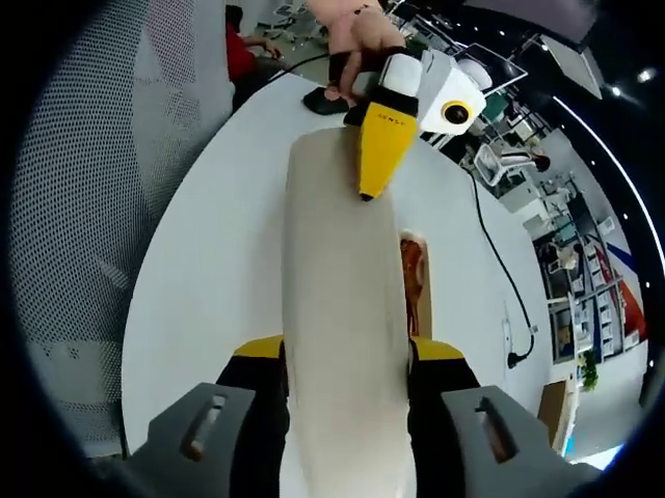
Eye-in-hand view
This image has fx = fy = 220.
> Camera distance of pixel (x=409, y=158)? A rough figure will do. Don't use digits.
four hundred seventeen millimetres
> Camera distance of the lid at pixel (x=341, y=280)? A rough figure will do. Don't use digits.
ninety-six millimetres
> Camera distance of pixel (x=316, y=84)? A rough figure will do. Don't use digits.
three hundred ninety-eight millimetres
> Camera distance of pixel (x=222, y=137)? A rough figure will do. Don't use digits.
two hundred twenty-six millimetres
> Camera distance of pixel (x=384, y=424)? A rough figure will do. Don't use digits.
seventy-eight millimetres
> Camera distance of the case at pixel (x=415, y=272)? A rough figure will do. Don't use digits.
two hundred forty-two millimetres
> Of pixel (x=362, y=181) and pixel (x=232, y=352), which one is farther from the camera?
pixel (x=232, y=352)
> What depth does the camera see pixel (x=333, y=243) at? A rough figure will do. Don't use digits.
one hundred millimetres
